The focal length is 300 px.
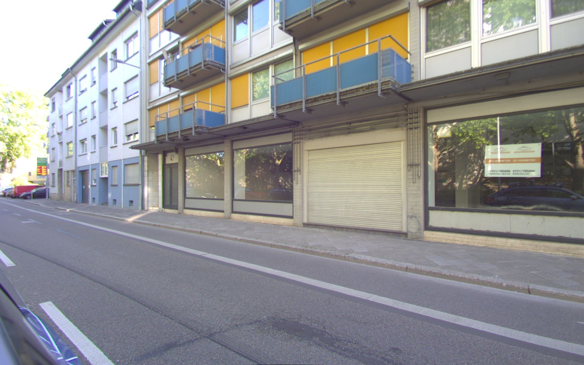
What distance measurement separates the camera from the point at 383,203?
8.58 meters

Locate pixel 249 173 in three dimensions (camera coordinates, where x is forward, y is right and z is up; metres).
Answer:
(19.19, -2.38, 0.47)

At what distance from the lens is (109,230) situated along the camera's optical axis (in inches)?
449

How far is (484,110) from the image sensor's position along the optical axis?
699 centimetres

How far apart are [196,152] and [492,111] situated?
12.3 m

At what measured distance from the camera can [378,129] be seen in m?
8.67

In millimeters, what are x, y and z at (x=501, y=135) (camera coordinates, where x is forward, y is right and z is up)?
(11957, 8423, 1767)

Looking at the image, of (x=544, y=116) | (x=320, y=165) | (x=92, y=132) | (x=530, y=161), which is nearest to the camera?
(x=530, y=161)

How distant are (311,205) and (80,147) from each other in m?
27.6

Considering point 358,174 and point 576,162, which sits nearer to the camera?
point 358,174

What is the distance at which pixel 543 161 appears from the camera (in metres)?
6.29

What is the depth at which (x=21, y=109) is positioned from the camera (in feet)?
250

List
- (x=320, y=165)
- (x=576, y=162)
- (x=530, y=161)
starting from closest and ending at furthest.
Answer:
(x=530, y=161) → (x=320, y=165) → (x=576, y=162)

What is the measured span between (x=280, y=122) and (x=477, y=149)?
887 cm

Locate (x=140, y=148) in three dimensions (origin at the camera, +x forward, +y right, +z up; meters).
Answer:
(17.30, -8.41, 1.81)

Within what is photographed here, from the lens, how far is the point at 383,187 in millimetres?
8608

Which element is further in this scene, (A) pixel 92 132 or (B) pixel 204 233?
(A) pixel 92 132

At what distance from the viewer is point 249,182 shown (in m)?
19.2

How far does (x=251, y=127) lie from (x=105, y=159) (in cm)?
1799

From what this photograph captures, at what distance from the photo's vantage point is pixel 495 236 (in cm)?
681

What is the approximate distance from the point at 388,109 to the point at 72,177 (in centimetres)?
3291

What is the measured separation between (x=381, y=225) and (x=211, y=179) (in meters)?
11.0

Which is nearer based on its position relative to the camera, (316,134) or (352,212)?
(352,212)
